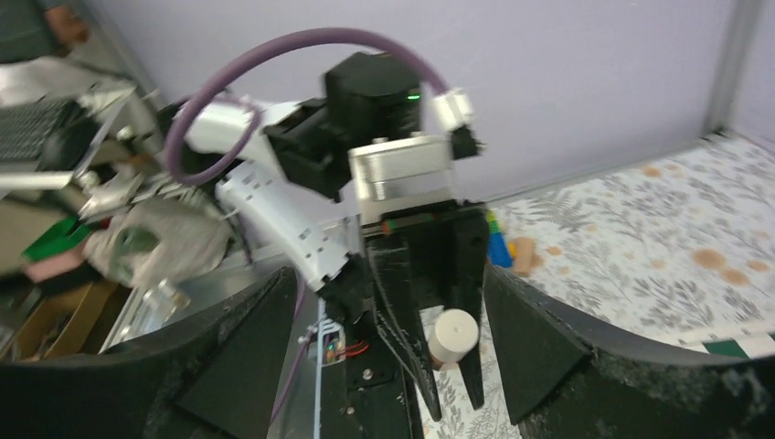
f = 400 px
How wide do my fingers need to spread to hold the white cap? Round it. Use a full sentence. To fit around the white cap, the fingers should spread 2 centimetres.
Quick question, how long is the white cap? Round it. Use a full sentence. Physically, the white cap is about 3 centimetres in length.
